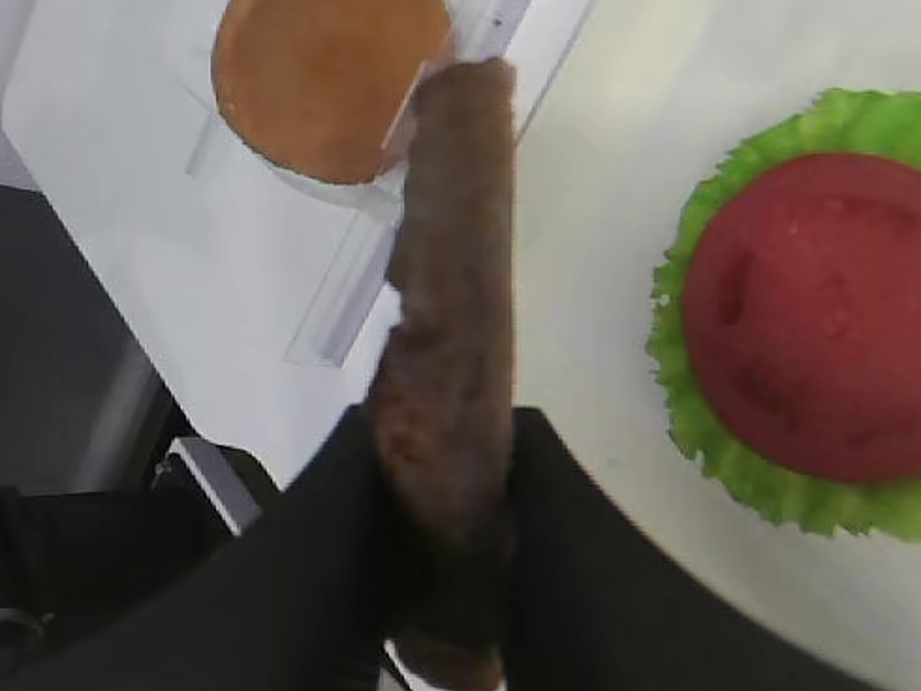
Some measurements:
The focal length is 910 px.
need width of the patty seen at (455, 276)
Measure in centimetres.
1.6 cm
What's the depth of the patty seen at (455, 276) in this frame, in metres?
0.102 m
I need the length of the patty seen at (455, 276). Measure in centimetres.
7.5 cm
